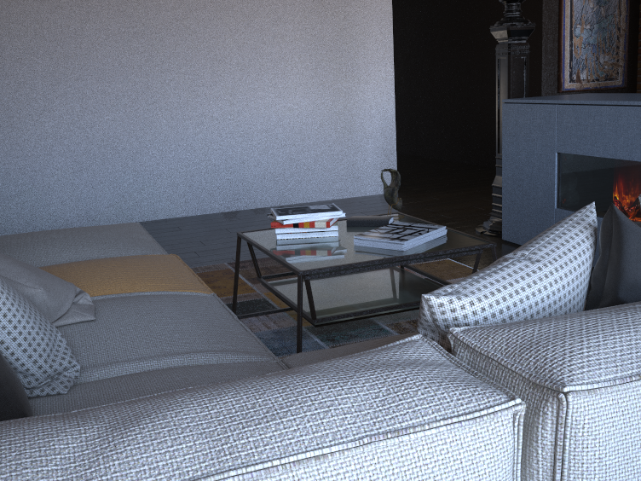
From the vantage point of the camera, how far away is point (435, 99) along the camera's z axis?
876 cm

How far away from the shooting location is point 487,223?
15.9 ft

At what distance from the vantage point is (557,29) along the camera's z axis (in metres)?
6.92

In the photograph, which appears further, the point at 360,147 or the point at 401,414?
the point at 360,147

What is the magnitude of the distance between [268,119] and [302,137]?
0.33 m

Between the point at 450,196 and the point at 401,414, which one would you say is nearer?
the point at 401,414

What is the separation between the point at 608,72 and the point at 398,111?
9.99ft

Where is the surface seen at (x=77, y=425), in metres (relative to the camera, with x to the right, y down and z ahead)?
(-0.27, 0.21, 0.85)

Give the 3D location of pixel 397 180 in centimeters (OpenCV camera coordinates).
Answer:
(33, -26, 322)

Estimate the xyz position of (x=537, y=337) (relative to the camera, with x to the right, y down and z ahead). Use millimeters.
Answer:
(296, 132, 1032)

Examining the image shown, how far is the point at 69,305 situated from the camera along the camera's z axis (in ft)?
6.60

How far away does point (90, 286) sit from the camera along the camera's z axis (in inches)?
94.7

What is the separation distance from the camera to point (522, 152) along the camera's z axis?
13.9 ft

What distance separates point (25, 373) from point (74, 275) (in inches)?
39.0

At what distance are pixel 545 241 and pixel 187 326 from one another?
1.00 m

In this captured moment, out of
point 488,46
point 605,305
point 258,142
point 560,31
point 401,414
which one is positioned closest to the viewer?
point 401,414

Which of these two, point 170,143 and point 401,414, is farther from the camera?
point 170,143

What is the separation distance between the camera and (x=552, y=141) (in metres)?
3.99

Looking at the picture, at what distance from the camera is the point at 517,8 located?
14.9 feet

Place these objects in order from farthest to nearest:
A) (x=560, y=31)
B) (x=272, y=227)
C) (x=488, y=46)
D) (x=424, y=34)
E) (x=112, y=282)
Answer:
1. (x=424, y=34)
2. (x=488, y=46)
3. (x=560, y=31)
4. (x=272, y=227)
5. (x=112, y=282)

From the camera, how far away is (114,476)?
30.1 inches

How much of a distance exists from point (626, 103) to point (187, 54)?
341 cm

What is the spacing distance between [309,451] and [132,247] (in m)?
2.49
